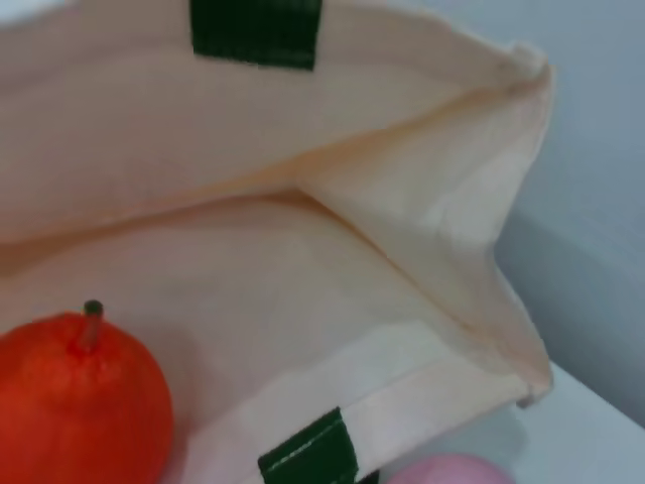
[request] Which is at less depth: pixel (598,178) or pixel (592,379)?
[reply] pixel (598,178)
[request] pixel (535,264) vs pixel (572,465), which is further away
[reply] pixel (535,264)
[request] does pixel (550,175) sit further than 20 cm away from the lens
Return a boolean.
[reply] true
[request] What depth does the camera see pixel (615,323) at?
[reply] 34.2 cm
[request] How far off is pixel (540,221) from whoever took this picture?
[reply] 34.8 cm
[request] Length of the straight line joining pixel (592,379) and pixel (550,175)?
[reply] 13.0 cm
[request] How far is pixel (615,323) to pixel (598,178)?
[reply] 8.7 cm
